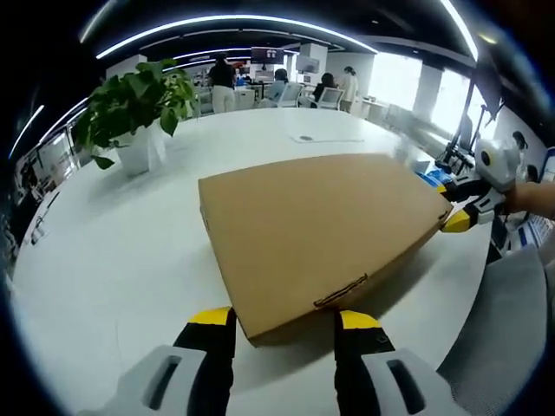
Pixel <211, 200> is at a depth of 0.143 meters.
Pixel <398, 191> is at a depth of 0.178 meters.
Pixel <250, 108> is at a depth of 2.456 meters.
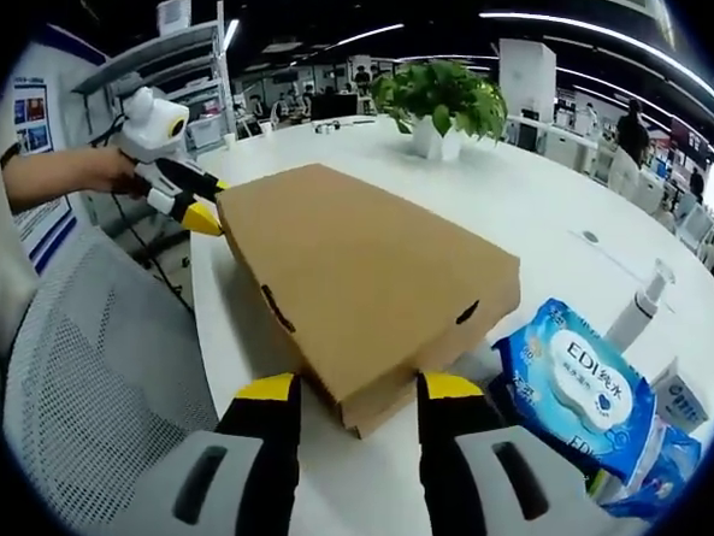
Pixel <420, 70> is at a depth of 0.440 meters.
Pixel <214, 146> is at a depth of 1.667 meters.
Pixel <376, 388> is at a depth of 0.096 meters.
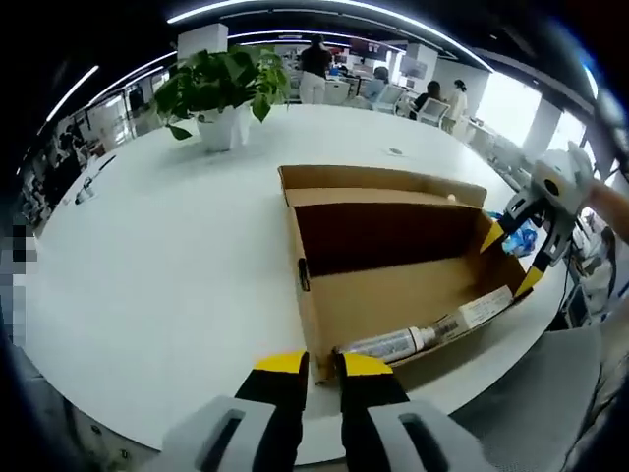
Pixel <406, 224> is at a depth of 0.245 meters.
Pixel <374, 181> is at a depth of 0.358 meters.
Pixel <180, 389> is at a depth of 0.146 meters.
